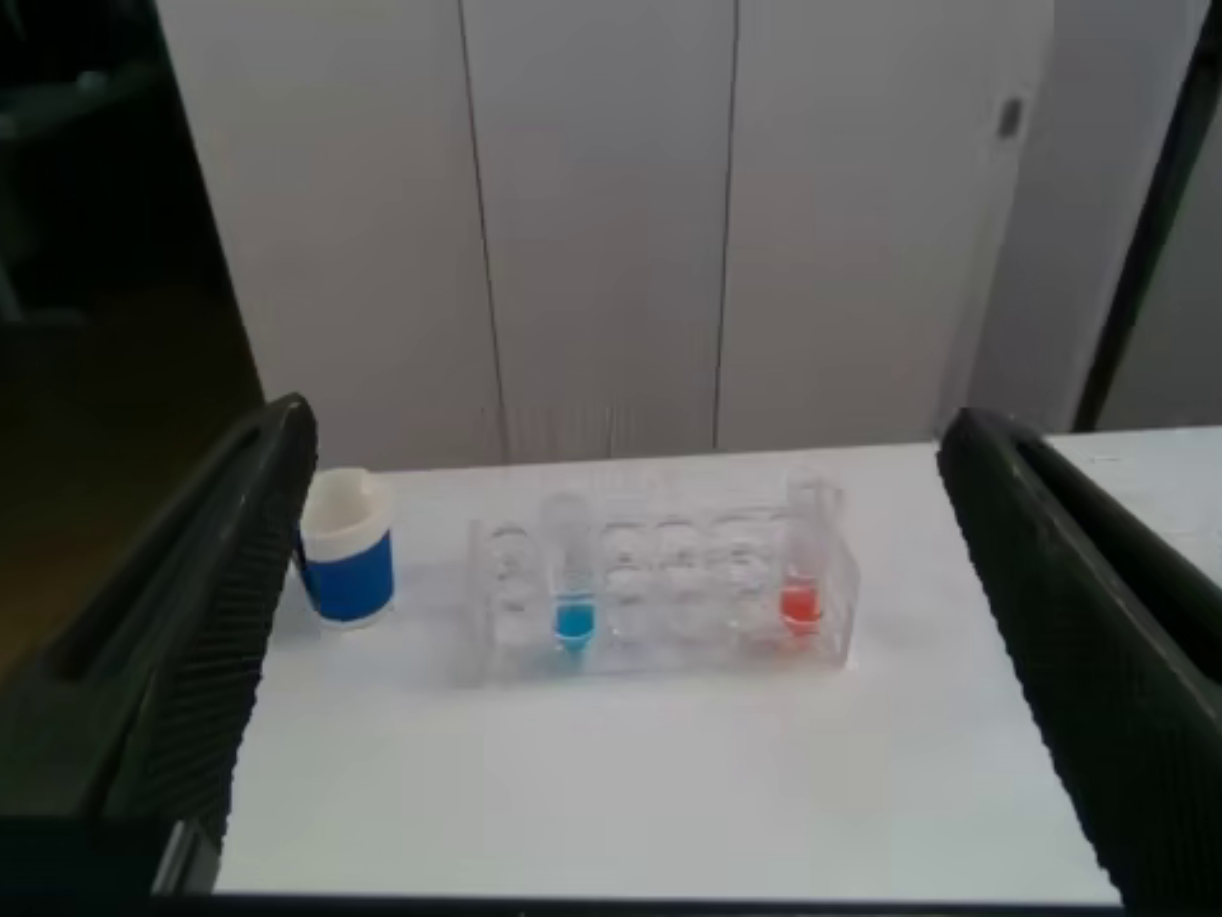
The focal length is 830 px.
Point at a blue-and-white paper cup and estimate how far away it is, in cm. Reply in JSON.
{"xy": [347, 564], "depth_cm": 54.1}
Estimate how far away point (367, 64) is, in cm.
114.2
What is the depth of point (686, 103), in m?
1.236
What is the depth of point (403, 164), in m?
1.233
